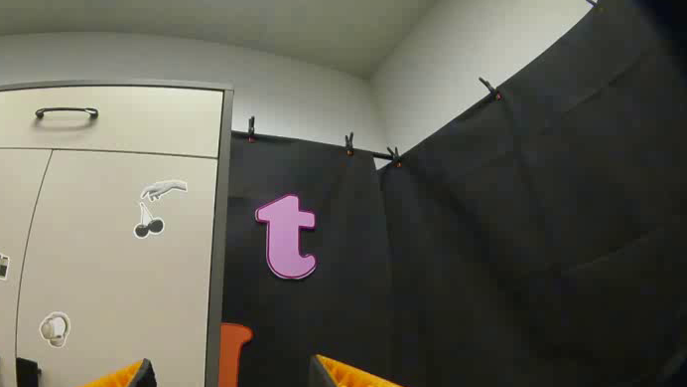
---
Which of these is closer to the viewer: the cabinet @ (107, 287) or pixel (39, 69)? The cabinet @ (107, 287).
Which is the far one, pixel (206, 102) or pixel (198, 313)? Looks like pixel (206, 102).
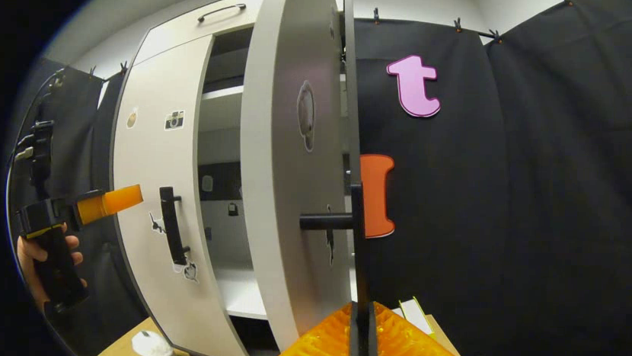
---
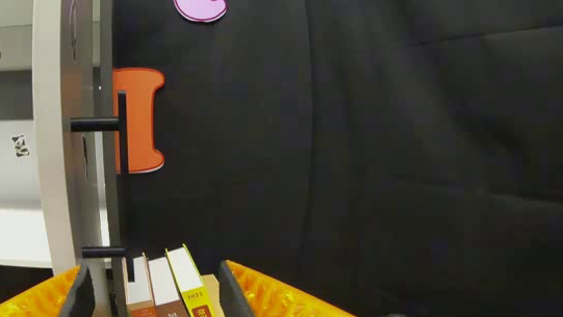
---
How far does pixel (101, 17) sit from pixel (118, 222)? I'd say 30.7 cm.
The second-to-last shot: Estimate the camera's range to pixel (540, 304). Maybe 47.5 cm.
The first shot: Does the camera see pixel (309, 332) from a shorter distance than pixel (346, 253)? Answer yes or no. yes
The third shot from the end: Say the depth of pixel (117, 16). Looks like 135.9 cm.
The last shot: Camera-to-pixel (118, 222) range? Depth: 39.1 cm.
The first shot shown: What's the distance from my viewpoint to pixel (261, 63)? 202.7 cm from the camera.
